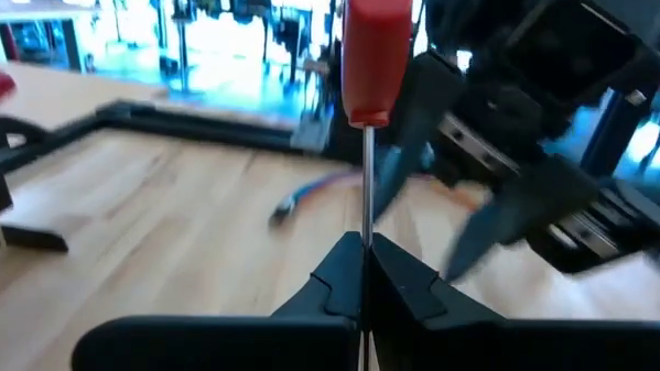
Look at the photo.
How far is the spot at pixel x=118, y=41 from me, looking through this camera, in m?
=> 3.743 m.
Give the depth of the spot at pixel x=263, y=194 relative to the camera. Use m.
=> 0.461 m.
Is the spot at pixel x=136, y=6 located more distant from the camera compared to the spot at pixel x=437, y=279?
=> Yes.
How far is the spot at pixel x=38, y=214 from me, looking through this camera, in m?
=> 0.353 m.
